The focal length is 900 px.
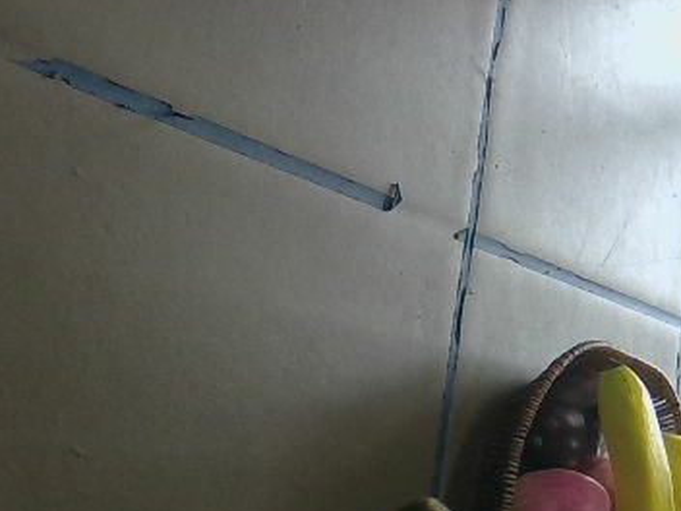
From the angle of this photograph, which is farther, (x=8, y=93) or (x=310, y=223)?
(x=310, y=223)

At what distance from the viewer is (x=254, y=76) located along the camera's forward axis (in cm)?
47.2

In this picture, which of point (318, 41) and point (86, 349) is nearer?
point (86, 349)

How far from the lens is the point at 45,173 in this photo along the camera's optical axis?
37.8cm

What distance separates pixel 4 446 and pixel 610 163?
58.4cm

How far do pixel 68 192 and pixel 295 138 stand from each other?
0.485ft

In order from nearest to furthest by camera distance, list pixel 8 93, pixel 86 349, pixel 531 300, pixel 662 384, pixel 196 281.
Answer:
pixel 8 93
pixel 86 349
pixel 196 281
pixel 531 300
pixel 662 384

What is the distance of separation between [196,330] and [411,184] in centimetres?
19.6

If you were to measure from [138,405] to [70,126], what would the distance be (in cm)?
13.2

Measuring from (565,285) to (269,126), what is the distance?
345 millimetres

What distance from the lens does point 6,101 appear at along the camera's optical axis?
36.5cm

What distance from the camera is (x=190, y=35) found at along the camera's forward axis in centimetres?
43.9

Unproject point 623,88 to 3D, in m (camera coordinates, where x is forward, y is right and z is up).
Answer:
(0.810, 0.244, 0.144)

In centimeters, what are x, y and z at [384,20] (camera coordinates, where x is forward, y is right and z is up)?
(55.5, 2.6, 14.2)

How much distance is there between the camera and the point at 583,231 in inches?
29.74

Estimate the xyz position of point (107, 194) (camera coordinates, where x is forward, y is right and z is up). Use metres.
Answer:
(0.403, -0.106, 0.028)

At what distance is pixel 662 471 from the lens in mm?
620

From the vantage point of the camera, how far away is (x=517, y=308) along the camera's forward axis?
68.0 cm

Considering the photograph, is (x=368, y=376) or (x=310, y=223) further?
(x=368, y=376)

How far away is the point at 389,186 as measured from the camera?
56.1 cm

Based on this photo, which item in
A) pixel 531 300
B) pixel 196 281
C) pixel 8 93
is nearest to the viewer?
pixel 8 93

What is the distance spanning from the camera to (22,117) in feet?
1.215

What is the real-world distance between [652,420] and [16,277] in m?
0.447
